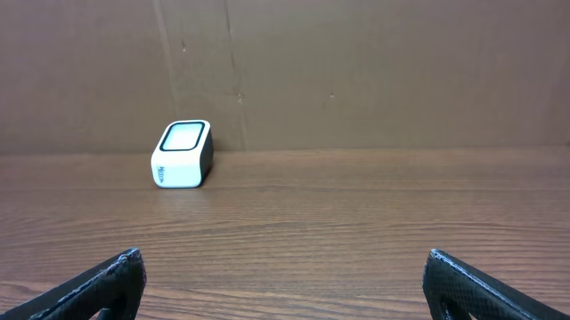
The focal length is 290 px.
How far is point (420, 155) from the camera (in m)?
0.570
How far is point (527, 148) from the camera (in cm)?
56.1
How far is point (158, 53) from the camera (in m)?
0.590
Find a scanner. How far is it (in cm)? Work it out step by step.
Pixel: (182, 153)
Endpoints: (152, 154), (213, 154)
Span in the image = 213 − 152 = 61 px
True span ≈ 10.9 cm
Distance from the camera = focal length × true span / span in the image = 290 × 10.9 / 61 = 51.8 cm
